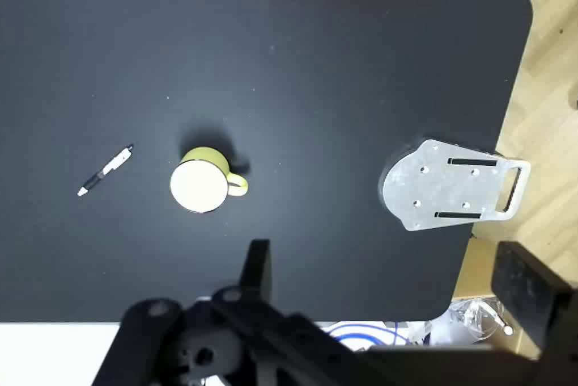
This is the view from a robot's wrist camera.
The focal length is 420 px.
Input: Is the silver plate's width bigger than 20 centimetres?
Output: no
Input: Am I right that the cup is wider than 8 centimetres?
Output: yes
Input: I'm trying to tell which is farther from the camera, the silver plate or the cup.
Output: the silver plate
